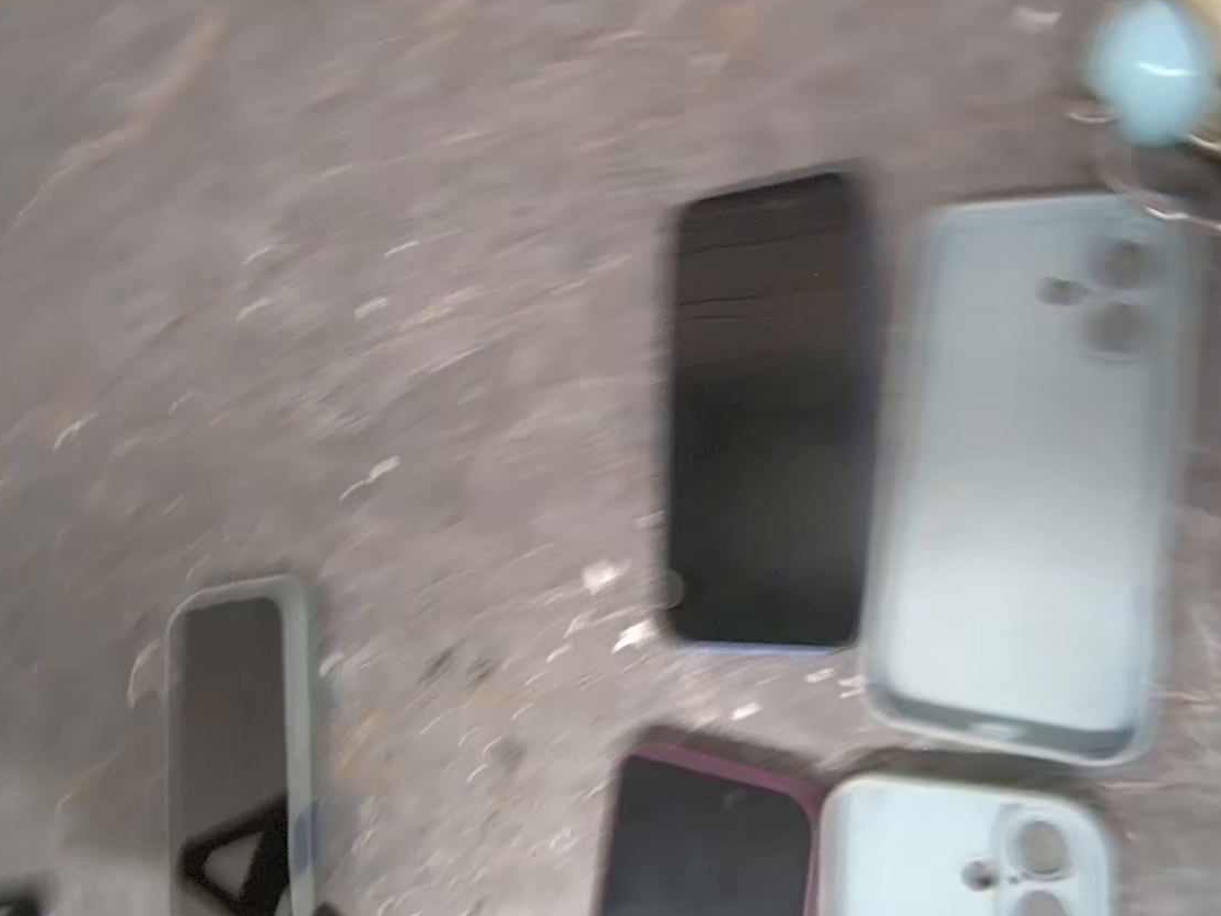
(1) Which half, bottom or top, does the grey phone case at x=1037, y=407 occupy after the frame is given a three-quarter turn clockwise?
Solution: top
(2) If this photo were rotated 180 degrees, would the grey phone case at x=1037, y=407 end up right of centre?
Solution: no
